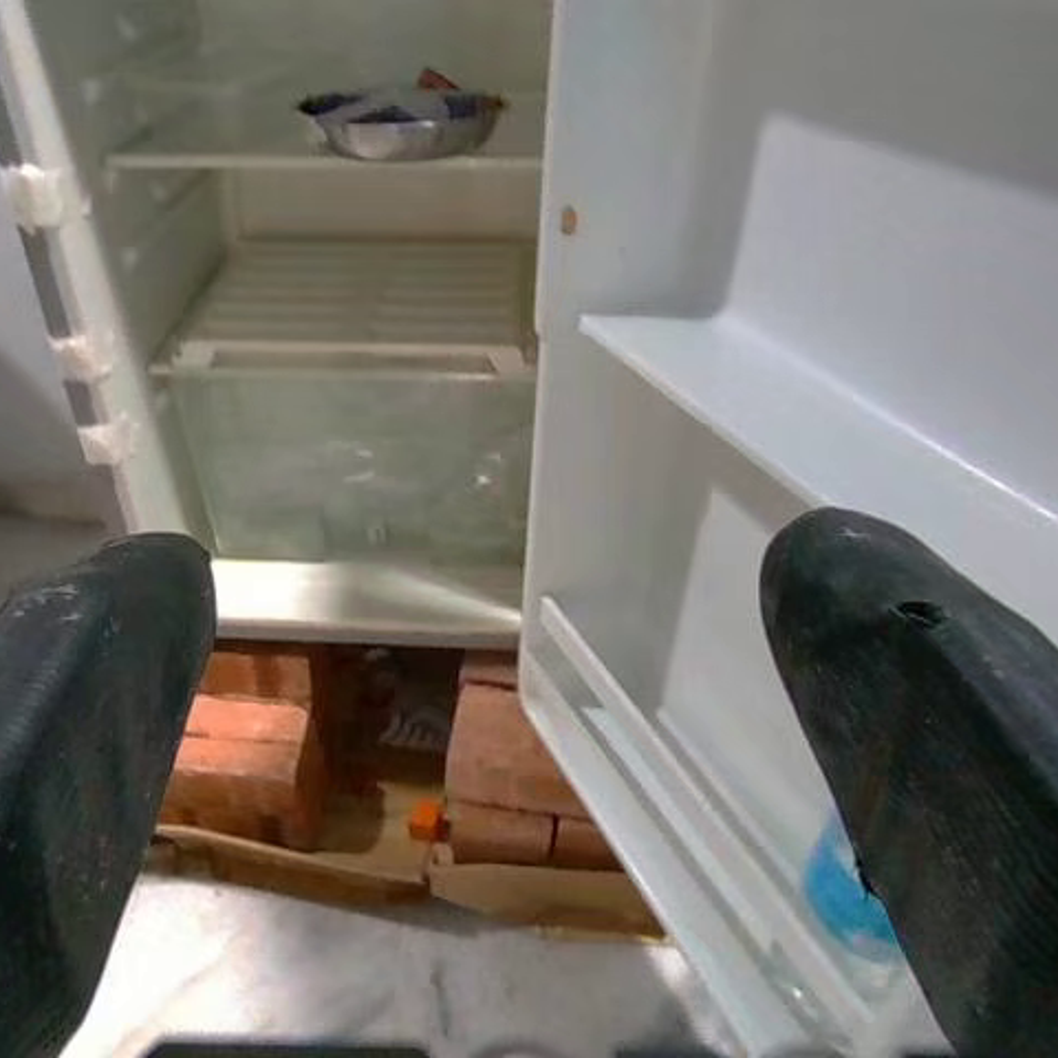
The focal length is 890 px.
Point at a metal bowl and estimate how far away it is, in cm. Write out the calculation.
Pixel: (397, 115)
Edge pixels: (298, 113), (503, 113)
Size in pixels = 503 - 298 = 205 px
Physical size ~ 15.6 cm
Distance = focal length * physical size / size in pixels = 890 * 15.6 / 205 = 67.7 cm
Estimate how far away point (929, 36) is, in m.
0.353
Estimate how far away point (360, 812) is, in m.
1.001
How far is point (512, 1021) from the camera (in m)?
0.837
